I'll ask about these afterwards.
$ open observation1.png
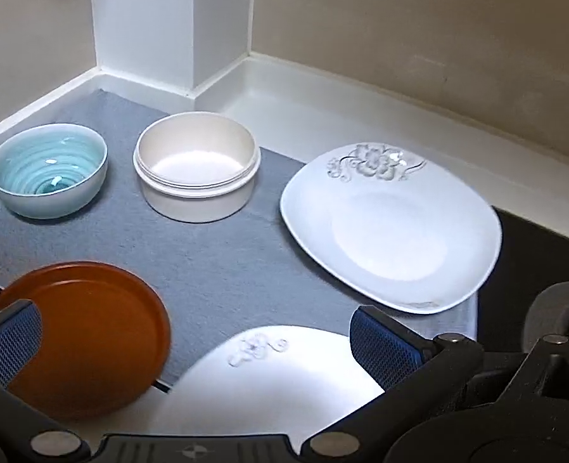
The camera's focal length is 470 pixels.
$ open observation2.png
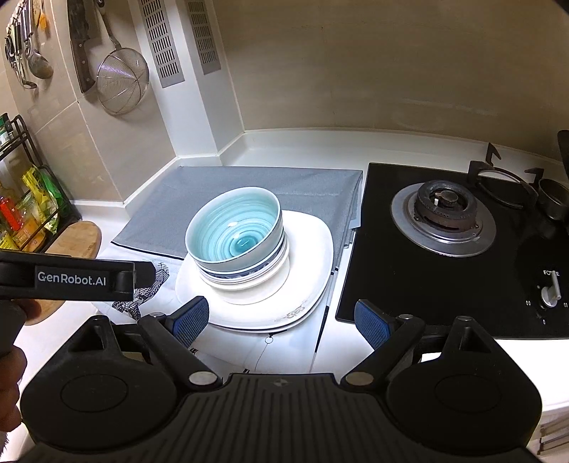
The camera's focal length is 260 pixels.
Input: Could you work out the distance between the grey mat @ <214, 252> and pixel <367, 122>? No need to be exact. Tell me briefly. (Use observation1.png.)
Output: About 0.31m, straight-line.
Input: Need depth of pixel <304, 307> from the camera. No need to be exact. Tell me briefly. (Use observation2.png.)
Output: 0.28m.
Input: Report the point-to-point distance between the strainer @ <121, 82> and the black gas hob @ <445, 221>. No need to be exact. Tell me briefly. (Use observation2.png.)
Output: 0.64m or so.
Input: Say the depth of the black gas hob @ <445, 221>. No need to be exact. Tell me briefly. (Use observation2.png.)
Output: Depth: 0.35m.
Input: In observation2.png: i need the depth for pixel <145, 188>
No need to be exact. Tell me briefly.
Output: 0.57m.
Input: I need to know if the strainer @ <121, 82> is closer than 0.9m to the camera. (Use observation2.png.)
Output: yes
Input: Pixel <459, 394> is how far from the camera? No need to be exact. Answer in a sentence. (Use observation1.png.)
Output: It's roughly 0.08m from the lens.
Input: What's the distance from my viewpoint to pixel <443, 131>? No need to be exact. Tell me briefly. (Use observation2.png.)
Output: Maybe 0.53m.
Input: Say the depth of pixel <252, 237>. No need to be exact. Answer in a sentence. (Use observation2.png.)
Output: The camera is 0.33m from pixel <252, 237>.
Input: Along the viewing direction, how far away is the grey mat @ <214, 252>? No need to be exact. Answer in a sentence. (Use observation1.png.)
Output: The depth is 0.42m.
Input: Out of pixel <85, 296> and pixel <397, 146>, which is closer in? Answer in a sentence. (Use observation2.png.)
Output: Pixel <85, 296> is nearer.
